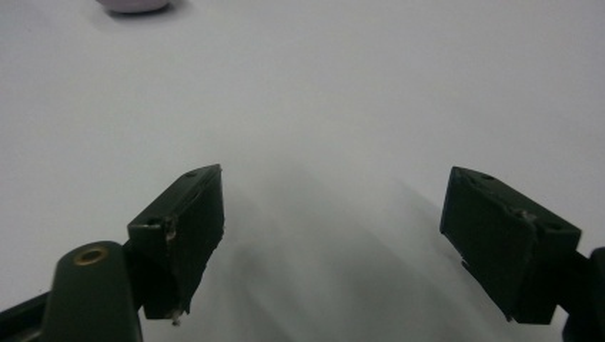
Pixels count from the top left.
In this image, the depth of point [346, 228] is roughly 12.9 centimeters.
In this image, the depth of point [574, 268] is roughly 6.6 centimeters.
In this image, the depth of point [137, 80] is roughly 17.0 centimeters.
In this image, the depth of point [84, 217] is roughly 12.3 centimeters.
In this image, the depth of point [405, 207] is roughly 13.7 centimeters.
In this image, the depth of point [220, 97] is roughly 16.7 centimeters.
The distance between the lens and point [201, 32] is 20.0 centimeters.
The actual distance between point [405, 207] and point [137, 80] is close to 15.5 centimeters.
